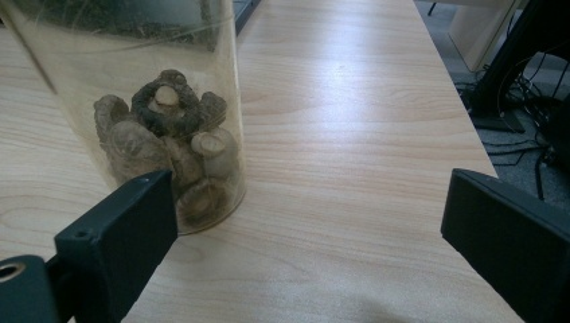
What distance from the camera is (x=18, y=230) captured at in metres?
0.135

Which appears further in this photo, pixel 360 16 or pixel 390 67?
pixel 360 16

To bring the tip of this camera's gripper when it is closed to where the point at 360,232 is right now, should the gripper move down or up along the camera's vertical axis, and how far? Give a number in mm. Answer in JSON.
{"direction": "down", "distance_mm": 28}

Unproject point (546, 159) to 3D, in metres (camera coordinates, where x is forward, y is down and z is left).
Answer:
(1.128, -0.007, -1.019)

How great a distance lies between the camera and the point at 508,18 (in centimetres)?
143.5

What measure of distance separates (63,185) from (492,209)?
0.189 metres

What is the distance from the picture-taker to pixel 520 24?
108.5cm

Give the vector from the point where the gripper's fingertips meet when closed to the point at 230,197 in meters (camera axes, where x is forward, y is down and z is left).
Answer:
(0.026, 0.010, 0.034)

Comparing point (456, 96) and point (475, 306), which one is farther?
point (456, 96)

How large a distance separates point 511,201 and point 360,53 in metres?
0.232

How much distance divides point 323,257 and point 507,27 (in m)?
1.888

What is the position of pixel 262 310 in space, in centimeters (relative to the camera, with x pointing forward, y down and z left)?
(11.5, 5.9, 0.8)

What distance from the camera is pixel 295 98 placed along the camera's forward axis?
0.217 meters

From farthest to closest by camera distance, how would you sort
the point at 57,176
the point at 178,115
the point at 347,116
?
the point at 347,116 > the point at 57,176 > the point at 178,115

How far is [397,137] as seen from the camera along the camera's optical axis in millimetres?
190

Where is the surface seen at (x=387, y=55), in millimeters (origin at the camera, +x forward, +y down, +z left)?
(272, -98, -97)

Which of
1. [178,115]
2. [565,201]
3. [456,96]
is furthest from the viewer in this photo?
[565,201]

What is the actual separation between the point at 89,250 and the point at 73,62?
0.055 meters

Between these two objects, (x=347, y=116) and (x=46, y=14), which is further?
(x=347, y=116)

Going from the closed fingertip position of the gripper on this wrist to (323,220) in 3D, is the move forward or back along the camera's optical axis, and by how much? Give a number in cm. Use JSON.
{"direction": "forward", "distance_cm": 3.2}

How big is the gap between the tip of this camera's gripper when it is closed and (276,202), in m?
0.044

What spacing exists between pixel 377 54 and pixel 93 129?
248mm

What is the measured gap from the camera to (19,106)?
7.91 inches

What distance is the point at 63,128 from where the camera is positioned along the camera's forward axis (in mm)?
187

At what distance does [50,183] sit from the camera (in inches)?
6.10

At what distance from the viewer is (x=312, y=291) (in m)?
0.120

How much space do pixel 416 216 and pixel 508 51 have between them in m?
1.359
